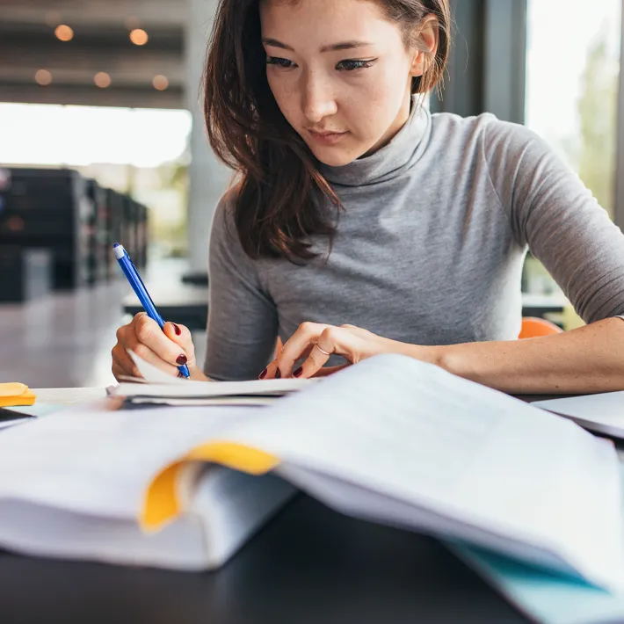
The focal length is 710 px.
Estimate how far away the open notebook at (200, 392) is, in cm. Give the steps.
Edges: (127, 352), (319, 379)
Real span ≈ 15.1 cm
Span in pixels = √((319 − 127)² + (379 − 352)²) = 194 px
Distance = focal length × real span / span in pixels = 710 × 15.1 / 194 = 55.3 cm
